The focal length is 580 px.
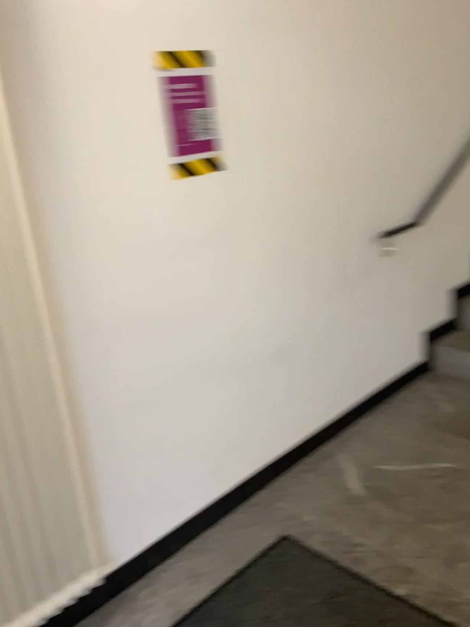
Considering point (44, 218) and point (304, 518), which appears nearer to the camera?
point (44, 218)

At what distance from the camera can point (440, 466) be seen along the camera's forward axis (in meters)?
2.37

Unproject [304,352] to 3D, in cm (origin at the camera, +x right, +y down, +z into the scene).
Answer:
(29, 16, 240)

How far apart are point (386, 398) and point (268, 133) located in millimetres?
1538

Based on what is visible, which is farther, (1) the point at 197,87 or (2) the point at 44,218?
(1) the point at 197,87

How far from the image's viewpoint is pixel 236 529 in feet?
6.95

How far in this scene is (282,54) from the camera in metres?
2.04

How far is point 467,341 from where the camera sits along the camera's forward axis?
3174mm

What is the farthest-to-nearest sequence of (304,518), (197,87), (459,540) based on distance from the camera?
(304,518) → (459,540) → (197,87)

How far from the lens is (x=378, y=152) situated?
2.54 m

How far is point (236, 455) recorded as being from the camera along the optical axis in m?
2.21

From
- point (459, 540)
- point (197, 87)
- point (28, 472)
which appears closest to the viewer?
point (28, 472)

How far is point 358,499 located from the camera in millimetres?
2226

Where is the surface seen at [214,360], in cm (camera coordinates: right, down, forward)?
(-7, 17, 206)

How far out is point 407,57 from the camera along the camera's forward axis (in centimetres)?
259

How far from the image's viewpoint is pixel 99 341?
5.62 feet

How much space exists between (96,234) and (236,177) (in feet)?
1.89

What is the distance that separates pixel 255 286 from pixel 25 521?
3.54 feet

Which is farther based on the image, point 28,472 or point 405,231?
point 405,231

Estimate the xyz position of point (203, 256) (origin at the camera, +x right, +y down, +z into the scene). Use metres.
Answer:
(-0.11, -0.19, 1.94)

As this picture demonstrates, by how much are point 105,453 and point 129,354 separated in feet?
1.02

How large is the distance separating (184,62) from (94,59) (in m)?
0.31

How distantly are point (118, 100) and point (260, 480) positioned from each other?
1.52 metres
